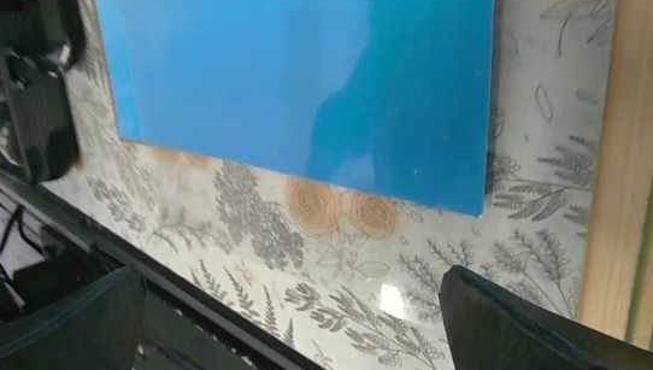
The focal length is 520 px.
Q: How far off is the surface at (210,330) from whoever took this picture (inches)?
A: 15.9 in.
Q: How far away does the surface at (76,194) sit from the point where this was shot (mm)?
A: 521 mm.
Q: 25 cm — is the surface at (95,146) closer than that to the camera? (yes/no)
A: No.
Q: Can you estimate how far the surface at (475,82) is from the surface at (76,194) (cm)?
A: 45.5 cm.
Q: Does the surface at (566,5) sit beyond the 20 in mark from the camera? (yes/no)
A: No.
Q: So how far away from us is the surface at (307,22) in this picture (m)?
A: 0.243 m.
